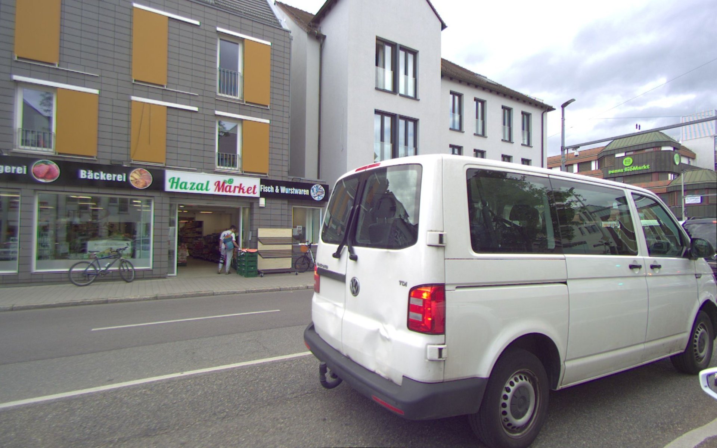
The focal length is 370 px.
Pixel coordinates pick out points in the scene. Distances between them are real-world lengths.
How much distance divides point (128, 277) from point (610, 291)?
11.9 m

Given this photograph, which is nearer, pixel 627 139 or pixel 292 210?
pixel 292 210

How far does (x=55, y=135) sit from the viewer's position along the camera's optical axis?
10343 mm

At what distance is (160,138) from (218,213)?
10042mm

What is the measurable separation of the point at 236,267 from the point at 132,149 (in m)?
4.83

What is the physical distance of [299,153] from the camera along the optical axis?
1755cm

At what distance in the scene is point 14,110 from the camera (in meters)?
10.1

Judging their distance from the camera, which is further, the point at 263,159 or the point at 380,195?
the point at 263,159

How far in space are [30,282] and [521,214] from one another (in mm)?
12069

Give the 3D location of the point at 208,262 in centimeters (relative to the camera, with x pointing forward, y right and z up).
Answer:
(1513, -628, -140)

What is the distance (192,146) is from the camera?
40.1 ft

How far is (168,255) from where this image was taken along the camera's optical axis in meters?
12.4

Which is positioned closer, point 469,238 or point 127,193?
point 469,238

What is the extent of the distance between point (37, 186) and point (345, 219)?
11776 mm

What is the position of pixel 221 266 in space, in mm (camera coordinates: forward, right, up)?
(13973, -5313, -1450)

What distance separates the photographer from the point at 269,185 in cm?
1348

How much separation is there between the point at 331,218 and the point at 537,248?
1.80m

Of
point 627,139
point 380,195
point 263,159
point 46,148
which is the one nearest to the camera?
point 380,195

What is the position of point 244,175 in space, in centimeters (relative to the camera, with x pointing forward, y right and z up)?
(1295, -411, 174)

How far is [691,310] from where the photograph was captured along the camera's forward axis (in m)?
4.00

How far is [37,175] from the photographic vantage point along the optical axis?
10.1 meters

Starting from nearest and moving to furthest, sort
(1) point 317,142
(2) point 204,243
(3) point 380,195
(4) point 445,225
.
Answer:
(4) point 445,225, (3) point 380,195, (1) point 317,142, (2) point 204,243

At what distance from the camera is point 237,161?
13.1 meters
